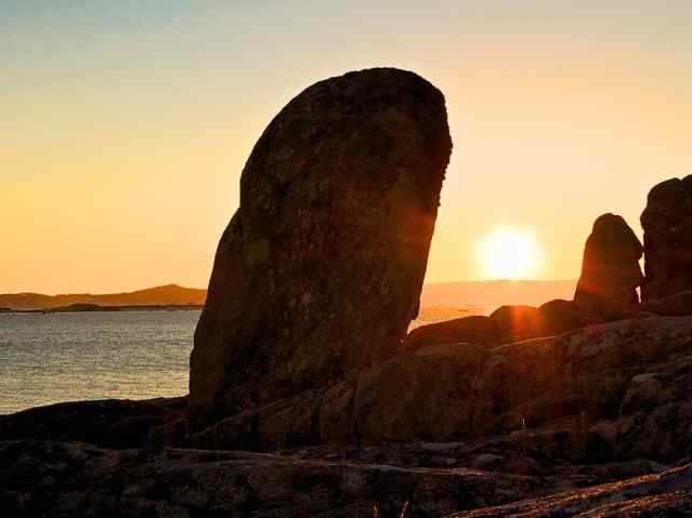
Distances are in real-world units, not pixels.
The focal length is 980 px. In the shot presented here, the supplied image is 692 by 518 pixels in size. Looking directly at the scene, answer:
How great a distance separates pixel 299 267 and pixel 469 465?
11902mm

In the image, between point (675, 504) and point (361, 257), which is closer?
point (675, 504)

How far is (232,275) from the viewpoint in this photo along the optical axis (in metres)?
21.3

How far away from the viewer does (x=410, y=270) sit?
21285 mm

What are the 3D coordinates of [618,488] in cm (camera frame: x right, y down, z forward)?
(133, 112, 478)

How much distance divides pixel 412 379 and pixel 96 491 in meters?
6.56

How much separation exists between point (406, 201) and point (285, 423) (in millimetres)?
7034

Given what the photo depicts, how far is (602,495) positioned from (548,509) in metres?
0.27

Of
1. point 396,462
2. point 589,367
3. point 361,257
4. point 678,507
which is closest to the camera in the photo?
point 678,507

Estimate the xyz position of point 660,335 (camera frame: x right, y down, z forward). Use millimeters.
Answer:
(4141, 1014, 12941)

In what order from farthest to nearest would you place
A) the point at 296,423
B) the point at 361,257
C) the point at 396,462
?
the point at 361,257
the point at 296,423
the point at 396,462

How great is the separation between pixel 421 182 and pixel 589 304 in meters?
6.76

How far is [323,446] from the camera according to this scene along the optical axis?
43.9 feet

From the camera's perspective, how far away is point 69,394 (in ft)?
188

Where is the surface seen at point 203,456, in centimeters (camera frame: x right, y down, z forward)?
(-124, 172, 850)

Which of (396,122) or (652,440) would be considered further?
(396,122)

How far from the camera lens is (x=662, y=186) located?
4648 cm

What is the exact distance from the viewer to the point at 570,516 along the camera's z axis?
4.39 m

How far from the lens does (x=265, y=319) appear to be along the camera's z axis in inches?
811

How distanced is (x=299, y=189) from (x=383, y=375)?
7590 mm

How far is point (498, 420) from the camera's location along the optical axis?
1283 centimetres

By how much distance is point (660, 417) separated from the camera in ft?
33.8

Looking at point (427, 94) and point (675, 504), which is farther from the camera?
point (427, 94)
